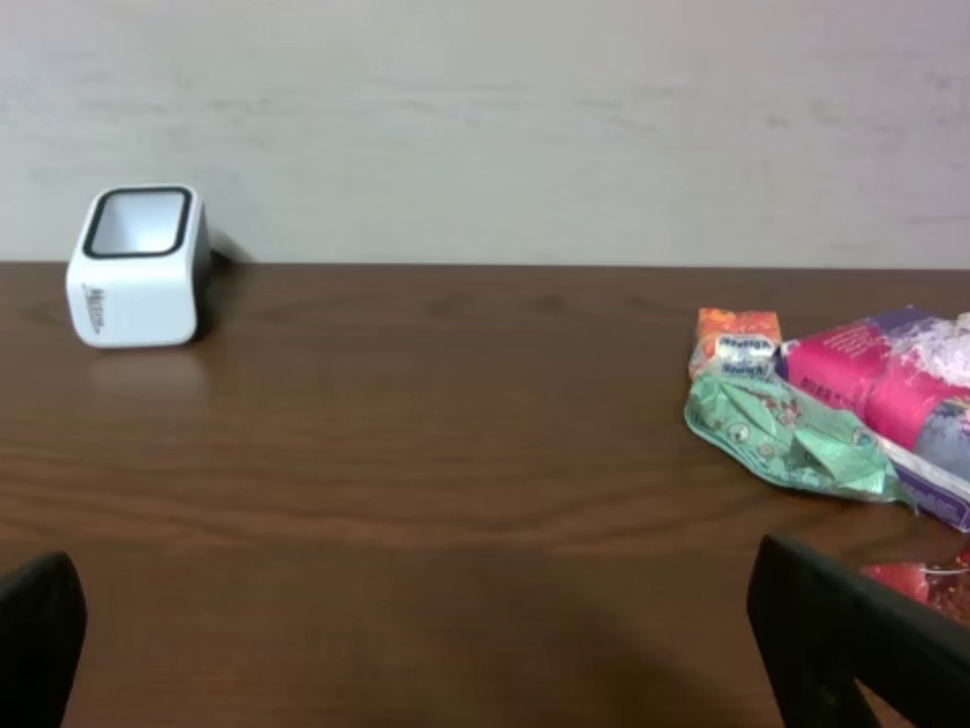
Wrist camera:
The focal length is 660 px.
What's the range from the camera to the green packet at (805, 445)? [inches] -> Depth: 12.7 in.
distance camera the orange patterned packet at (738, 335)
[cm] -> 43.5 cm from the camera.
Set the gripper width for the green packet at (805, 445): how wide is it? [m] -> 0.047 m wide.
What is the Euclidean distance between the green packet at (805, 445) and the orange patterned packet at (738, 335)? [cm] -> Best guess: 12.8 cm.
